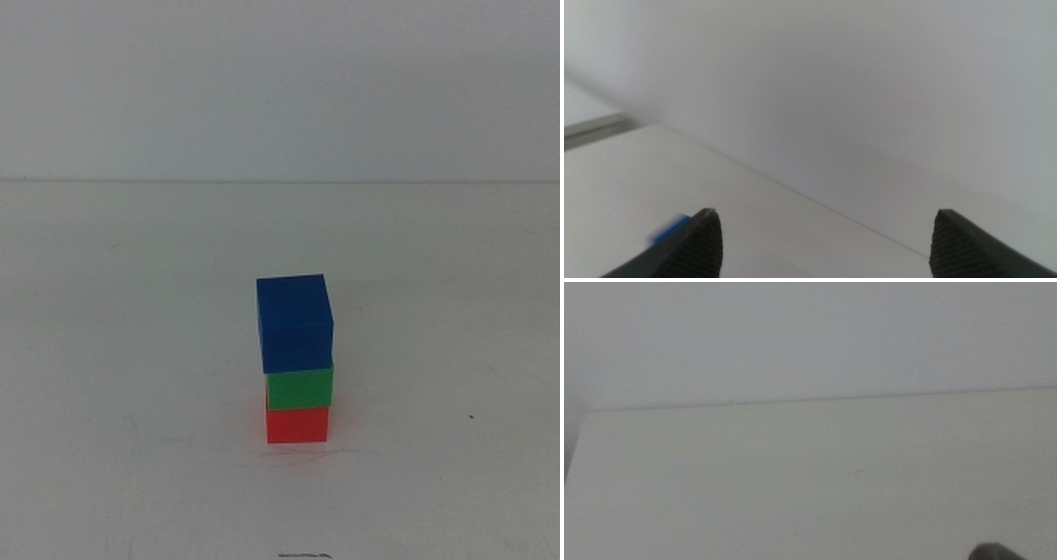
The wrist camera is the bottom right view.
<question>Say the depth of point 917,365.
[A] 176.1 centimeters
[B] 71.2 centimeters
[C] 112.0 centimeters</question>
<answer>B</answer>
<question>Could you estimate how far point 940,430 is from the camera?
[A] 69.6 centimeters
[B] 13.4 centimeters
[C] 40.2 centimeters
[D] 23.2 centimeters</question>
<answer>A</answer>
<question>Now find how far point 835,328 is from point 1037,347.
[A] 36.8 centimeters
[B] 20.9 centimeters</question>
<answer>B</answer>
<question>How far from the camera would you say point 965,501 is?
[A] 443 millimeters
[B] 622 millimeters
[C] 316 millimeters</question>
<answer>B</answer>
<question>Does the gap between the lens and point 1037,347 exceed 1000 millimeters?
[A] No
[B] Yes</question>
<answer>A</answer>
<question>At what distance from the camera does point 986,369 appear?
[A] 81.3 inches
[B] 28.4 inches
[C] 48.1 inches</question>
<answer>B</answer>
